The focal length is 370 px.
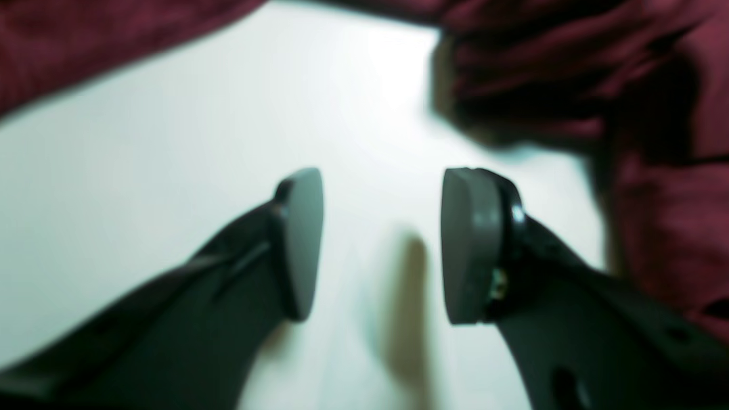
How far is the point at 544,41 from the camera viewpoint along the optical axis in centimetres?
12.7

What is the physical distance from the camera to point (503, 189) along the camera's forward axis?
8.4 centimetres

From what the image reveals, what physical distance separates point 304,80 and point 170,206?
0.230 feet

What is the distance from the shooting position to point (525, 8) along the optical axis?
0.126 meters

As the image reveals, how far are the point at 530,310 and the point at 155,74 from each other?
15.4 cm

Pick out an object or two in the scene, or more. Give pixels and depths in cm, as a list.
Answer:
- t-shirt (711, 189): 11.6 cm

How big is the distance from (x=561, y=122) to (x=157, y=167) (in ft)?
0.505

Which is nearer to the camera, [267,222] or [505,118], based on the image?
[267,222]

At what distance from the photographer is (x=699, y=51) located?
0.367 ft

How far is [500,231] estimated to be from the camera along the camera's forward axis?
0.080 metres

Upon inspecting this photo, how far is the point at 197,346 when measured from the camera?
66mm

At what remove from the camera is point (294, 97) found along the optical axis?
0.146m

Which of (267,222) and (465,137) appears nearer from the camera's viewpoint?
(267,222)

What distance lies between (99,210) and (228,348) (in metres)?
0.102

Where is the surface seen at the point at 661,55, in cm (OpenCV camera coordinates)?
(10.5, -5.3, 12.4)

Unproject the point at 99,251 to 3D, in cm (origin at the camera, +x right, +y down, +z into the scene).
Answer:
(-9.8, 1.7, 14.2)

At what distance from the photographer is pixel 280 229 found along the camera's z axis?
0.085m

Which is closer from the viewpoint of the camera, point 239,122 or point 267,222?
point 267,222
